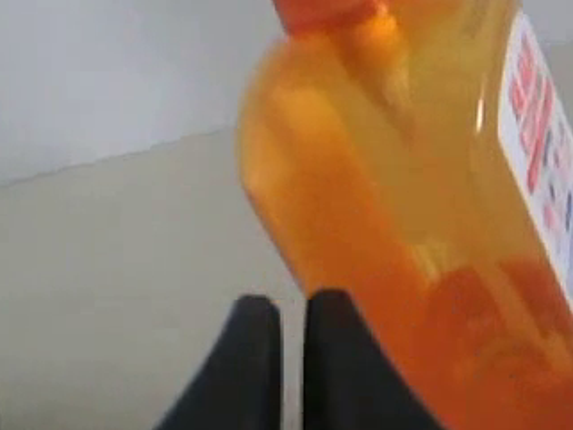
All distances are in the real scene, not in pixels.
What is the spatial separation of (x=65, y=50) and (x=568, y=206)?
0.568 m

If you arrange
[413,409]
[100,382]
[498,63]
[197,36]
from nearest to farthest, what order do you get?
[413,409] < [498,63] < [100,382] < [197,36]

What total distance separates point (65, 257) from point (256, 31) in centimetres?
22.4

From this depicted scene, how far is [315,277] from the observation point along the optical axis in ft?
0.720

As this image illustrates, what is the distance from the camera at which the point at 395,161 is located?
19.3 cm

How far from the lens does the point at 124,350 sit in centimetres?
54.0

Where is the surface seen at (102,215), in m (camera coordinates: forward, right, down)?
(0.705, -0.146, 0.000)

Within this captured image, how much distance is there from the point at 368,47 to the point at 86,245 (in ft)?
1.688

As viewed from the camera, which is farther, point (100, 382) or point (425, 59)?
point (100, 382)

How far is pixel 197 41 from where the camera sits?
671 millimetres

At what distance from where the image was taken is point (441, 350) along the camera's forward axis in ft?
0.742

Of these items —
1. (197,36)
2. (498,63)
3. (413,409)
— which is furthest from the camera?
(197,36)

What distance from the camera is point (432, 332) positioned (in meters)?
0.223

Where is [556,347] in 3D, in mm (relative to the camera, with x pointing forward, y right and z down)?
(217, 65, 31)

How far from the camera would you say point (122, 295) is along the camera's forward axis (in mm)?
591

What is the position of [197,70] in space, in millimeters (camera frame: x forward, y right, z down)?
(690, -71, -114)

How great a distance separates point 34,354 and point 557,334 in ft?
1.440

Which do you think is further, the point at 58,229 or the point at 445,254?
the point at 58,229

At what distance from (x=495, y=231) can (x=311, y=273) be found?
47mm

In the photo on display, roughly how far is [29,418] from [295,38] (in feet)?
1.286

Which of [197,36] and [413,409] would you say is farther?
[197,36]

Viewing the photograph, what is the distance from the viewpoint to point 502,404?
23.3cm

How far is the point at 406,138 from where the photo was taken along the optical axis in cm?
19.0
